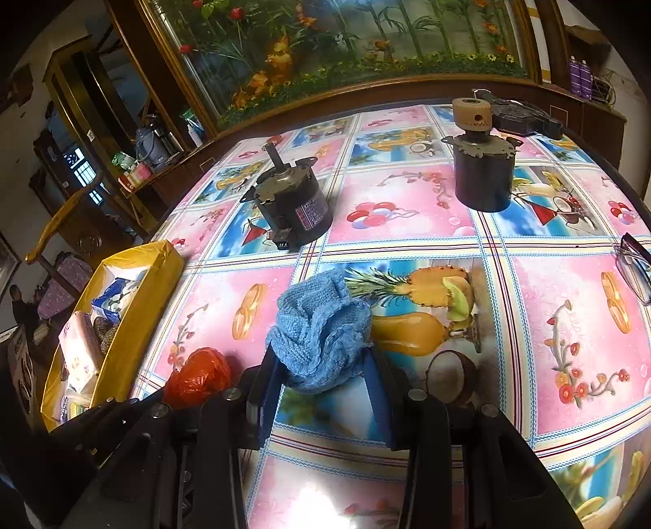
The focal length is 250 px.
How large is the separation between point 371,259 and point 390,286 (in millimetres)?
31

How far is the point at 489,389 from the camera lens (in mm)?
105

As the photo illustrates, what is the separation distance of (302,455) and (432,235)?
7.23 inches

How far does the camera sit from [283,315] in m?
0.118

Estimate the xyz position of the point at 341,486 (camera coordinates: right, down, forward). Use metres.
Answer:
(0.011, 0.110, 0.100)

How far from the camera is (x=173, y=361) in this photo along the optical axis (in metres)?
0.197

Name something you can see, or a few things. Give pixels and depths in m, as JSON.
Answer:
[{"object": "bunched blue knitted cloth", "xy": [322, 326], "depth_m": 0.104}, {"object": "tan gear", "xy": [472, 115], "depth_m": 0.136}]

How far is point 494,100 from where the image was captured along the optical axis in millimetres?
281

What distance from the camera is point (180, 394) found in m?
0.132

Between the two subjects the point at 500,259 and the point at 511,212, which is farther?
the point at 511,212

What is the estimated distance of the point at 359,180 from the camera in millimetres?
276

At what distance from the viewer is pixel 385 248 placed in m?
0.196

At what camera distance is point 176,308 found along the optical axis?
0.245 m

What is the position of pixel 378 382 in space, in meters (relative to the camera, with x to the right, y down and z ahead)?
(0.021, 0.038, 0.086)

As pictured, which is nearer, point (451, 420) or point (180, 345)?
point (451, 420)

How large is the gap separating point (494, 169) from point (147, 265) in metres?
0.442

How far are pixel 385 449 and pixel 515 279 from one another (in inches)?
5.48

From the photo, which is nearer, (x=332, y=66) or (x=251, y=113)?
(x=332, y=66)
